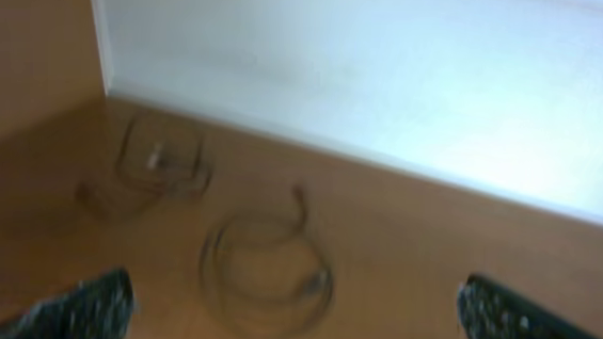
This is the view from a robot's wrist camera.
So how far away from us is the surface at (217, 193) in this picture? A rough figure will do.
53 centimeters

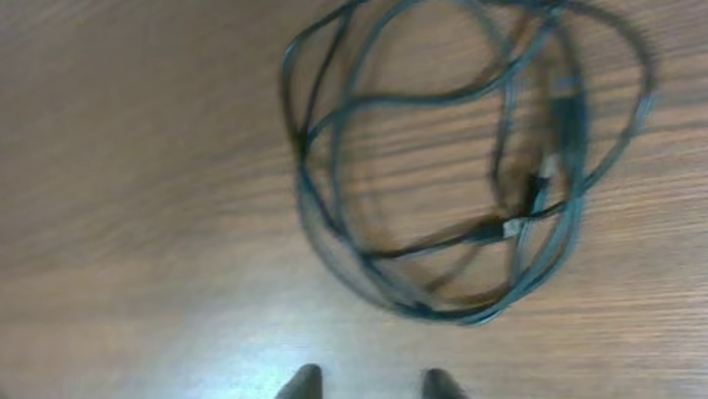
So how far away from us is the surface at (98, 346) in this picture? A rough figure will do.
42 centimeters

